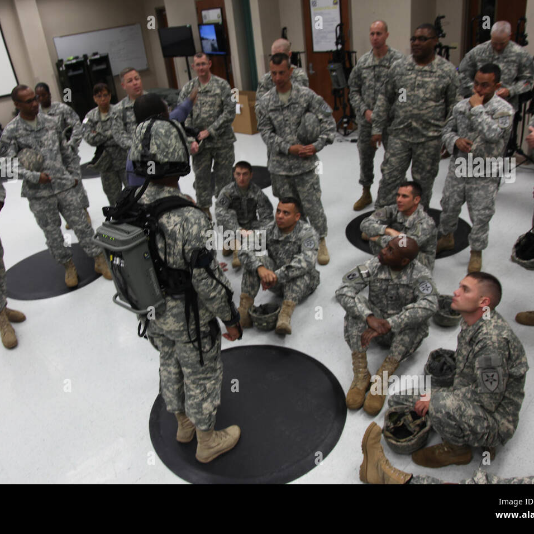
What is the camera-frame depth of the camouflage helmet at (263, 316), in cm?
352.9
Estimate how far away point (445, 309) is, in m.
3.266
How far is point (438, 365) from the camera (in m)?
2.783
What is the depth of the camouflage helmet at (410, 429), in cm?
251.8
